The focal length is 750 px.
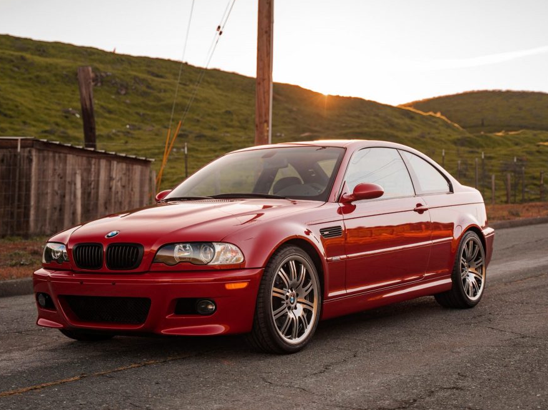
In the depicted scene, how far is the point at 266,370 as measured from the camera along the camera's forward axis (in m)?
4.66

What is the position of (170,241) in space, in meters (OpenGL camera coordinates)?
(-0.67, -0.23, -4.81)

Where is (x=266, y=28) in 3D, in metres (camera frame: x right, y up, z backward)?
(-0.13, 3.13, -13.18)

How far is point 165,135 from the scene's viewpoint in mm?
72622

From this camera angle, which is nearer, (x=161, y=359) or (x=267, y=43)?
(x=161, y=359)

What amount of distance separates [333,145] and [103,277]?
7.87ft

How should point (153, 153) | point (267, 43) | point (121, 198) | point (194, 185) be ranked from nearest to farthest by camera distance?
point (194, 185)
point (267, 43)
point (121, 198)
point (153, 153)

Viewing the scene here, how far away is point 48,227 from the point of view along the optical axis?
15.2 meters

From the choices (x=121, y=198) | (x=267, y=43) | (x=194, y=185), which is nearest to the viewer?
(x=194, y=185)

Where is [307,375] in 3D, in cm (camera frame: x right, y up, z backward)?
(20, -104, -453)

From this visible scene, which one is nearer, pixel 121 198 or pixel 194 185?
pixel 194 185

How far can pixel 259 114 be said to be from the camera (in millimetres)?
12948

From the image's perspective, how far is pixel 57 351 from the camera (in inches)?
214

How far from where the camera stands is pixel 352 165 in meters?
6.19

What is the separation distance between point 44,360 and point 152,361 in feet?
2.58

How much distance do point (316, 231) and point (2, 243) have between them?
9.49m

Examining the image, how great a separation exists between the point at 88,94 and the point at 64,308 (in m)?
12.6

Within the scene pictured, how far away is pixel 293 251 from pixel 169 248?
0.89 metres

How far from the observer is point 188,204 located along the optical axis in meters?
5.83

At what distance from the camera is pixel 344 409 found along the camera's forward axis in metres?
3.78

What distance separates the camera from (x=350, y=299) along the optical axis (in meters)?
5.69

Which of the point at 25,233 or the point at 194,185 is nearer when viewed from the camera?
the point at 194,185

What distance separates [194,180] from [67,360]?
6.89ft
